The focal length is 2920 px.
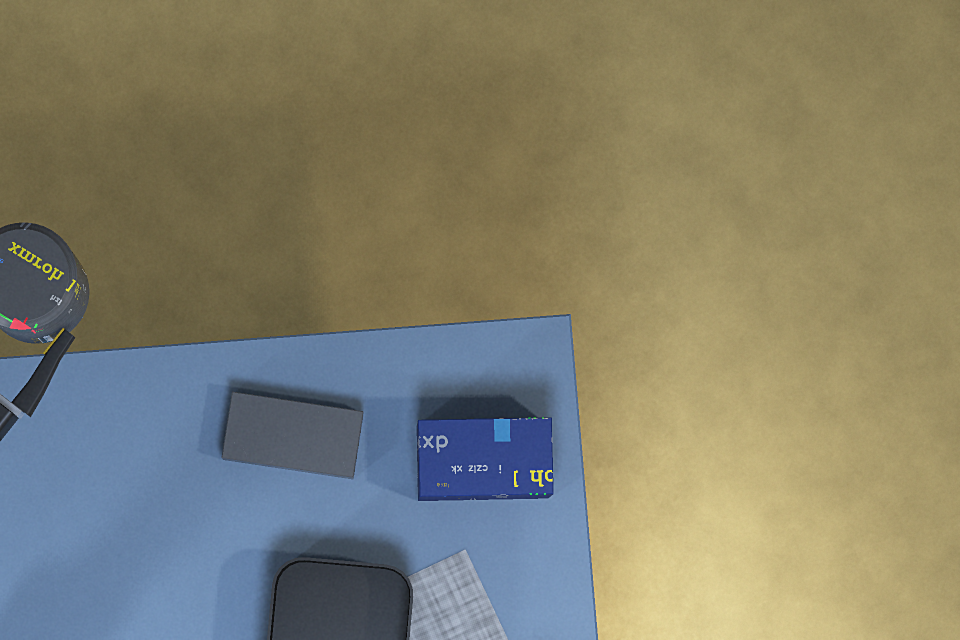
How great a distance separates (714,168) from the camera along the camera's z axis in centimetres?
341.0

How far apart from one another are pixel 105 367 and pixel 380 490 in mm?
265

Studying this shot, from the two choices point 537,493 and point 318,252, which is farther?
point 318,252

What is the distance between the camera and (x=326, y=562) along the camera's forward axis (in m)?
2.508

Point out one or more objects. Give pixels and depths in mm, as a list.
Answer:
- jar (39, 284): 2217 mm

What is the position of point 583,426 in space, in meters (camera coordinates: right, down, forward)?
(0.120, 0.123, 3.370)

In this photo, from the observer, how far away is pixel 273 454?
8.332ft

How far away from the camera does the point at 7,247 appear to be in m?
2.219

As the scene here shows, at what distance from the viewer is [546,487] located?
2.497 m

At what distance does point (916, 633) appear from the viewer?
11.019 feet

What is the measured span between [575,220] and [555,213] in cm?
2.5

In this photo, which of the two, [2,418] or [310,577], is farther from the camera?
[310,577]

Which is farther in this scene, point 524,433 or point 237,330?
point 237,330

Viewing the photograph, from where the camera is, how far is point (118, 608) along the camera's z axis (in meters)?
2.548

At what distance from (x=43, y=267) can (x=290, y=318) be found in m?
1.159

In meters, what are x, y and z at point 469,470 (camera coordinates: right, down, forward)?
(-0.009, 0.129, 2.497)

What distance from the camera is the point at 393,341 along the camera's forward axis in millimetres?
2584

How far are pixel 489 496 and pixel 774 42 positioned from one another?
1.086 meters
